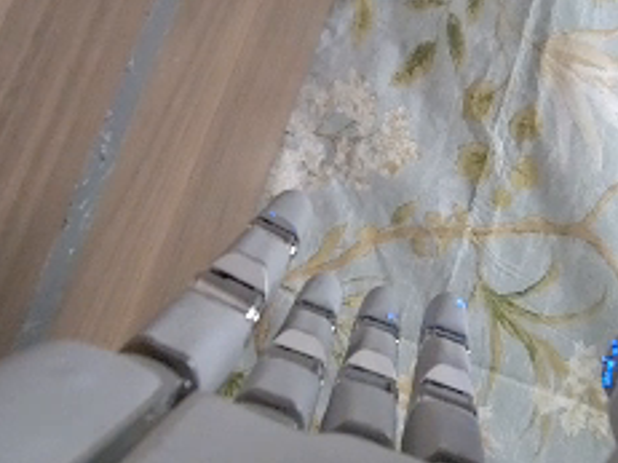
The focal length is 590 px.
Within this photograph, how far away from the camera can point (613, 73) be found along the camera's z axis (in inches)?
18.96

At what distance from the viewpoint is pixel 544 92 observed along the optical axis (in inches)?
19.01

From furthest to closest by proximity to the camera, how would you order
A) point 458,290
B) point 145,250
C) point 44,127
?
point 458,290 > point 145,250 > point 44,127

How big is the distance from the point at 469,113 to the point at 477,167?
4.2cm

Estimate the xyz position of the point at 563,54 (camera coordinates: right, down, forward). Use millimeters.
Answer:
(215, -136, 483)

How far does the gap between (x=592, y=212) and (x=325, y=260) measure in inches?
8.92

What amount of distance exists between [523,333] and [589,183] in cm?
12.9

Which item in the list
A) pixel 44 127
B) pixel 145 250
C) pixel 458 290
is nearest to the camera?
pixel 44 127

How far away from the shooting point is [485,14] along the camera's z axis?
1.646 ft

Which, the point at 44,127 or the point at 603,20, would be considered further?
the point at 603,20

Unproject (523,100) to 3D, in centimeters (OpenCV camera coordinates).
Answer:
(18.2, -10.1, 48.7)

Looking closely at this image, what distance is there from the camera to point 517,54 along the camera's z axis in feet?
1.61

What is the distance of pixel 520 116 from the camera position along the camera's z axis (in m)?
0.49

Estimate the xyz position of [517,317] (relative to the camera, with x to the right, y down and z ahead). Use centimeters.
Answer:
(17.7, 6.6, 47.4)

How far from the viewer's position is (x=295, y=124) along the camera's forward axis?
1.681 ft

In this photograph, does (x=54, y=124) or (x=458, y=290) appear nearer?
(x=54, y=124)

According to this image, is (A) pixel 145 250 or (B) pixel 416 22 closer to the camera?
(A) pixel 145 250

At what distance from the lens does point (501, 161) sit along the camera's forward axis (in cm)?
48.8

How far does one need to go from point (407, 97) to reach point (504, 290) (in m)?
0.17

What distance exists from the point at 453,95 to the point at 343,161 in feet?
0.35

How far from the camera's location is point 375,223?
49.4 cm

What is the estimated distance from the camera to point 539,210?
48.0 cm

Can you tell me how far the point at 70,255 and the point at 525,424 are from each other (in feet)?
1.23
